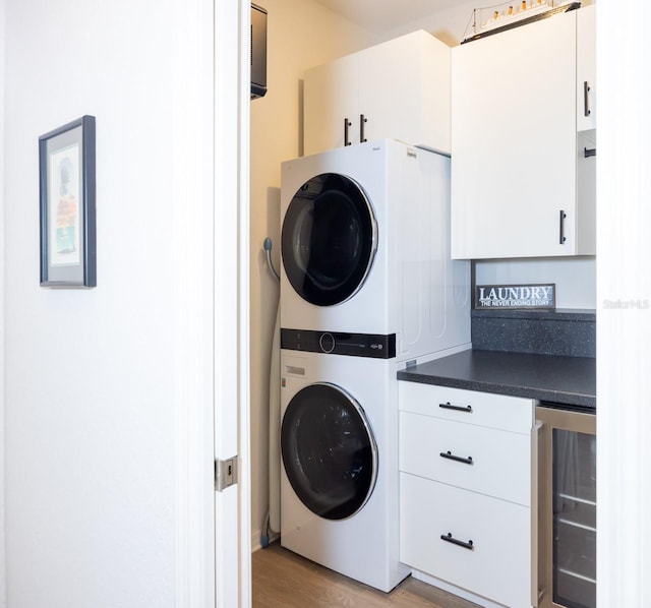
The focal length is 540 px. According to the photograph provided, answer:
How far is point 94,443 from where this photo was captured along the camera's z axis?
1.30 m

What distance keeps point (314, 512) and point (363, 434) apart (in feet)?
1.62

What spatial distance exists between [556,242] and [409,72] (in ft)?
3.18

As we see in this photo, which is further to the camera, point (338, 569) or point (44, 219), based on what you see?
point (338, 569)

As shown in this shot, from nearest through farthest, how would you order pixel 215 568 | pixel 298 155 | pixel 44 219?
pixel 215 568 → pixel 44 219 → pixel 298 155

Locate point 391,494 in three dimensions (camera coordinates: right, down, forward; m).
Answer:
(0.27, 0.78, 2.20)

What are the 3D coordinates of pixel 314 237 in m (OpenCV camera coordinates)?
(-0.05, -0.30, 2.38)

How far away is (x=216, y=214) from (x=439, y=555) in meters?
1.74

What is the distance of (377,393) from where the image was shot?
216 cm

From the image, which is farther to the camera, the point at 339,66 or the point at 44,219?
the point at 339,66

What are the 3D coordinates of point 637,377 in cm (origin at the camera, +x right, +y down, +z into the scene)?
(32, 8, 55)

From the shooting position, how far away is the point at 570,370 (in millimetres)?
2150

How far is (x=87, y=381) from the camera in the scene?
1320 millimetres

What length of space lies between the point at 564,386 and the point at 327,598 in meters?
1.28

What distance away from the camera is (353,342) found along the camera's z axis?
2227mm

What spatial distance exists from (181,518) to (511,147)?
200 cm

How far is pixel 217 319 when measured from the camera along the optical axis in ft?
3.39

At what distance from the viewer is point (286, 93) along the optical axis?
277 cm

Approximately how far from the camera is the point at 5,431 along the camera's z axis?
1.72 m

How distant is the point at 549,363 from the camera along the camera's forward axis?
7.63 ft

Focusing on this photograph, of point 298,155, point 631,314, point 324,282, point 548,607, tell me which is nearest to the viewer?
point 631,314

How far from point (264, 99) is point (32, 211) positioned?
1427mm
